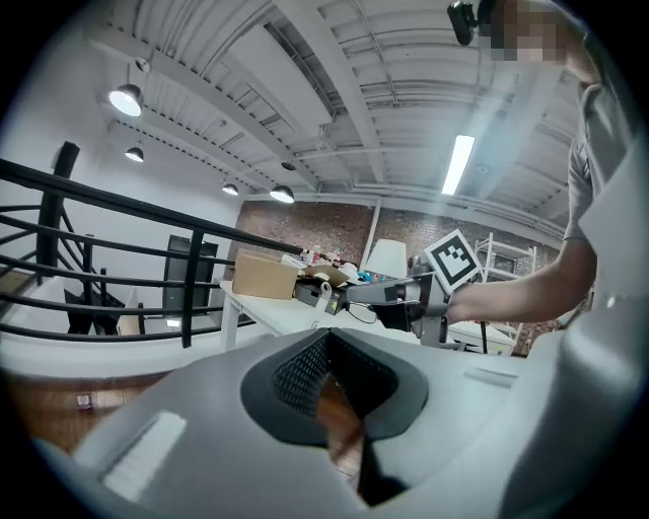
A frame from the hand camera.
shallower of the surface at (x=367, y=130) and the surface at (x=460, y=188) = the surface at (x=367, y=130)
camera depth of the surface at (x=315, y=228) = 409 cm
the surface at (x=421, y=223) depth (from camera) = 286 cm
further back: the surface at (x=451, y=211) or the surface at (x=208, y=192) = the surface at (x=208, y=192)
the surface at (x=214, y=131) z-depth = 243 cm
